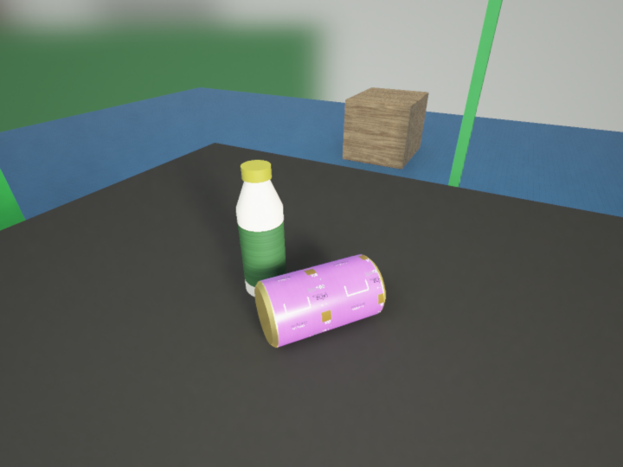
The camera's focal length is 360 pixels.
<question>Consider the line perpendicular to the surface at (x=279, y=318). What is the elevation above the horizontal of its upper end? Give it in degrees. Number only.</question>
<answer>32</answer>
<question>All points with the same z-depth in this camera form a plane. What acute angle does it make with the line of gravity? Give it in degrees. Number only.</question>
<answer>32</answer>
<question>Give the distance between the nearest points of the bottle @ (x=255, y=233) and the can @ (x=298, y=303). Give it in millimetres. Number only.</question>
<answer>24</answer>
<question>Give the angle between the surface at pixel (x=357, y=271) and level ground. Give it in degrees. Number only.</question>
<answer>18</answer>
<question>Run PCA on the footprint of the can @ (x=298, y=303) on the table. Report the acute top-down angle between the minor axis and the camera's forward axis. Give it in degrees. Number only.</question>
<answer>23</answer>
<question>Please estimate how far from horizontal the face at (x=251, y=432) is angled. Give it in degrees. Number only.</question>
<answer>0</answer>
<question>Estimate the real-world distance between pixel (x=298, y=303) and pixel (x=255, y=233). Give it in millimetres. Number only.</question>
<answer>90</answer>
